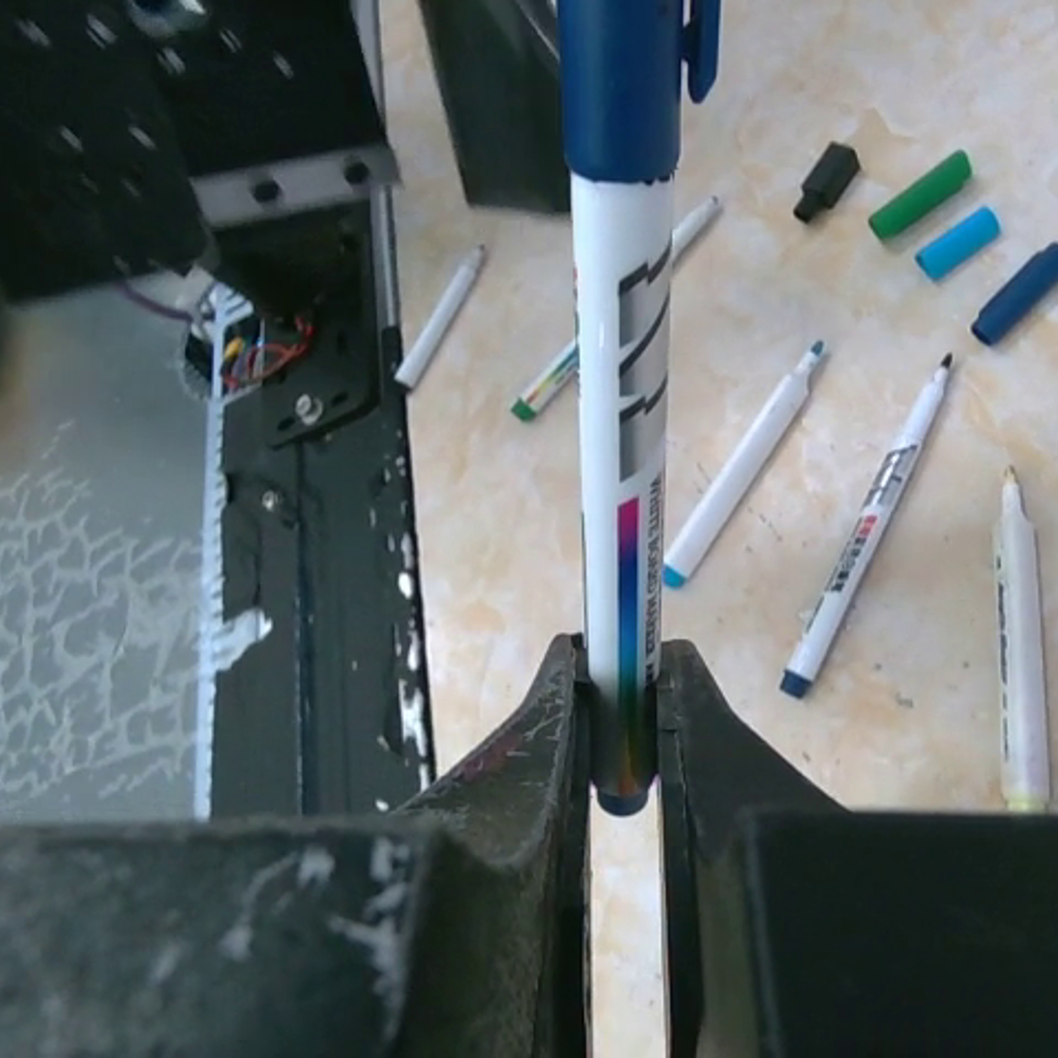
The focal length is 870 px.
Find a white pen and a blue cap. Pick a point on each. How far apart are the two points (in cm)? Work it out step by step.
White pen: pixel (884, 497), depth ≈ 30.1 cm
Blue cap: pixel (948, 252), depth ≈ 32.2 cm
Difference in the image plane ≈ 9.7 cm
Depth difference = 32.2 − 30.1 = 2.1 cm
Total distance = √(difference in the image plane² + depth difference²) = √(9.7² + 2.1²) = 9.9 cm
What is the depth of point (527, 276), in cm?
42.1
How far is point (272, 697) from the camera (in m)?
0.393
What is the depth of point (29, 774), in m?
0.446
